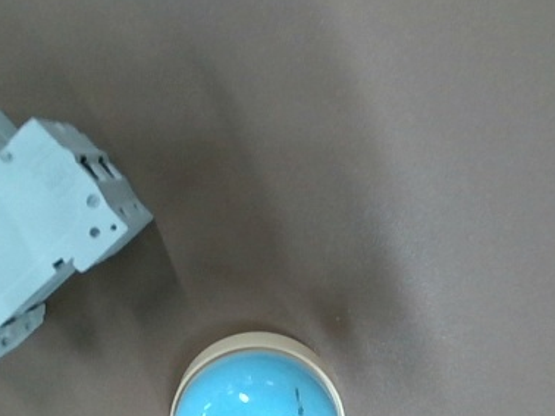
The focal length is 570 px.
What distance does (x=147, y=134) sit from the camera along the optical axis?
20.2 centimetres

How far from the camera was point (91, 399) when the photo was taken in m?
0.210

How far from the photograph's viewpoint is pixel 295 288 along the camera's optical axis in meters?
0.206

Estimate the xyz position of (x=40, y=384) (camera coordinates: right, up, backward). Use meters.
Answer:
(-0.089, -0.066, -0.210)

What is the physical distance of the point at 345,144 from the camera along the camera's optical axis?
202 mm

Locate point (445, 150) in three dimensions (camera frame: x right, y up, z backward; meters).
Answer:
(0.060, 0.020, -0.202)

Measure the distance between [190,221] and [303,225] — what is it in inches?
1.59

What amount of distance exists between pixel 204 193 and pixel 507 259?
112 millimetres

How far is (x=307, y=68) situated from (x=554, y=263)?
0.373 ft

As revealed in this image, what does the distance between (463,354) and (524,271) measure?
38mm

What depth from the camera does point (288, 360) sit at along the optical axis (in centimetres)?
18.9

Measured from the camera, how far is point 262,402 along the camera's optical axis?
176mm

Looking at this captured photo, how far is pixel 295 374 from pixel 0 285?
0.315 ft

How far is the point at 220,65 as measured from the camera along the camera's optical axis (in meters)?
0.200

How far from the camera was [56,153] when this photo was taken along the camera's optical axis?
16.9 cm

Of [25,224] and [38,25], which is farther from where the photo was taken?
[38,25]

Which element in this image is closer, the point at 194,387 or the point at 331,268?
the point at 194,387

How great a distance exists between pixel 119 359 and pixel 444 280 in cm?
12.3

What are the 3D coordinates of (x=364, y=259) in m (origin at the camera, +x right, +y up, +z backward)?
(0.032, -0.019, -0.205)

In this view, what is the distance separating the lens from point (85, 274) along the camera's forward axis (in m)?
0.207
